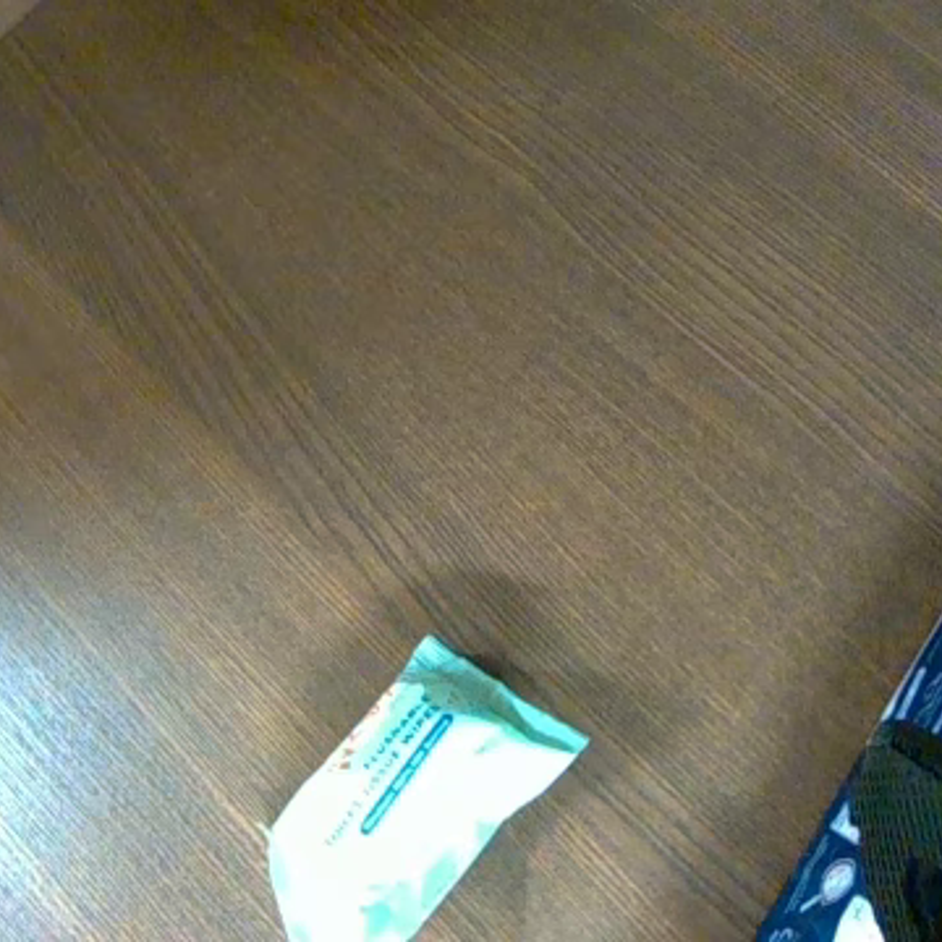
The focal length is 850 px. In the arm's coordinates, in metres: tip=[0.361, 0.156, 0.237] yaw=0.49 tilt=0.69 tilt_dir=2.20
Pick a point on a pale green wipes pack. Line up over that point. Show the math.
Pale green wipes pack: at (456, 749)
Spot straight below the gripper: (504, 703)
Error right in the picture ≈ -0.016 m
Error up in the picture ≈ -0.015 m
Picture right, in the arm's axes = (cos(yaw), sin(yaw)) = (cos(0.49), sin(0.49)) = (0.882, 0.471)
Picture up, in the arm's axes = (-sin(yaw), cos(yaw)) = (-0.471, 0.882)
Move = error right × picture right + error up × picture up = -0.016 × (0.882, 0.471) + (-0.015) × (-0.471, 0.882) = (-0.007, -0.021) m
Goal = tip + move = (0.361, 0.156) + (-0.007, -0.021) = (0.354, 0.135) m
Distance to move = √((-0.007)² + (-0.021)²) = 0.022 m
Already lined up (within 0.02 m)? 0.022 ≥ 0.02, so no
